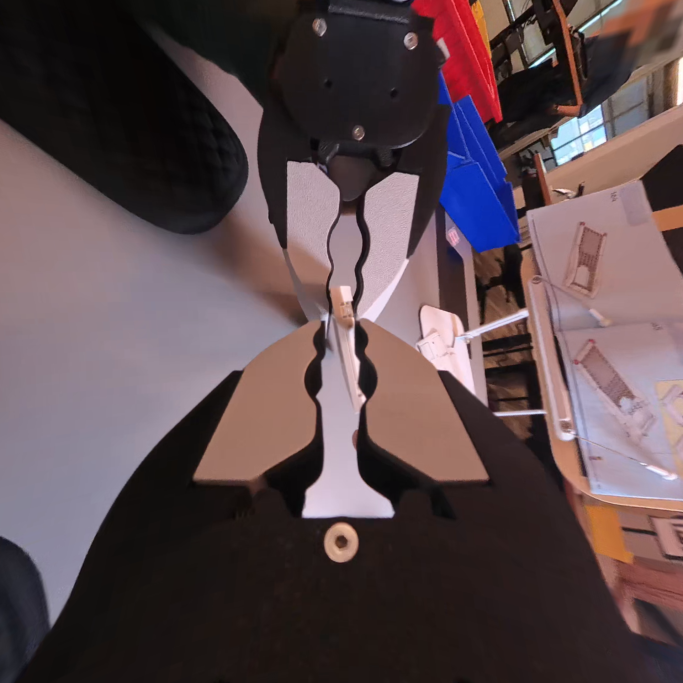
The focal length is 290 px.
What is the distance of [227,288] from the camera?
9.22 inches

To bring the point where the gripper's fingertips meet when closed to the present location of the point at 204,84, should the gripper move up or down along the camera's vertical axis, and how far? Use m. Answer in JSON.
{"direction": "up", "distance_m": 0.224}

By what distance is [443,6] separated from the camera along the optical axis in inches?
21.89

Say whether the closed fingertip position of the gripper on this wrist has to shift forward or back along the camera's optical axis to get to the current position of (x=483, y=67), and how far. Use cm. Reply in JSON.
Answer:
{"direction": "forward", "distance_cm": 64.9}

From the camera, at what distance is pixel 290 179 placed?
0.460ft

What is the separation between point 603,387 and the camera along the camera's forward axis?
12.68 inches

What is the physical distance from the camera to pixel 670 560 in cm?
178.8

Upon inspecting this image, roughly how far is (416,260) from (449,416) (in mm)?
462

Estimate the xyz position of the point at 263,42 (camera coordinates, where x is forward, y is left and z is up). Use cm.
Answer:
(17.1, 4.7, 17.9)

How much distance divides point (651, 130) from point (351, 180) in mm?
5684

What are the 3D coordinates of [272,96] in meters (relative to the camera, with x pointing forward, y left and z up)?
(0.131, 0.031, 0.112)

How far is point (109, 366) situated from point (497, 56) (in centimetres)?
465.8

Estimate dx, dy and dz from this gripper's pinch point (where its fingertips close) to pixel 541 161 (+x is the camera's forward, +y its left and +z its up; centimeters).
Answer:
(166.7, -126.3, 112.8)

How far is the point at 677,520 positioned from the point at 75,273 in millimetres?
3090

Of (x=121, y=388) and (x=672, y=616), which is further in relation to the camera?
(x=672, y=616)

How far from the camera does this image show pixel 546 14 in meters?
2.280

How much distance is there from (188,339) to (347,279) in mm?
200

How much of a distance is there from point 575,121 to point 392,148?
267.87 inches

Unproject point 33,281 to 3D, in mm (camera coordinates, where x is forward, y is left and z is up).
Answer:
(154, 166, 32)

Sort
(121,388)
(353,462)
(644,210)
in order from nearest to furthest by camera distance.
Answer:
1. (121,388)
2. (353,462)
3. (644,210)

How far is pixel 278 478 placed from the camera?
66 millimetres

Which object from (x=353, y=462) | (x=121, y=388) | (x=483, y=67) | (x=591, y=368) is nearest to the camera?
(x=121, y=388)

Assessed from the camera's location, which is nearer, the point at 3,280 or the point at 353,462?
the point at 3,280

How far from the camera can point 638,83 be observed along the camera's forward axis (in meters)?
4.133

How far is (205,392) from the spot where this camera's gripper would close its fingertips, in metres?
0.123

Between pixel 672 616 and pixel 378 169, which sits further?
pixel 672 616

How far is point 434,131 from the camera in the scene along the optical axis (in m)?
0.140
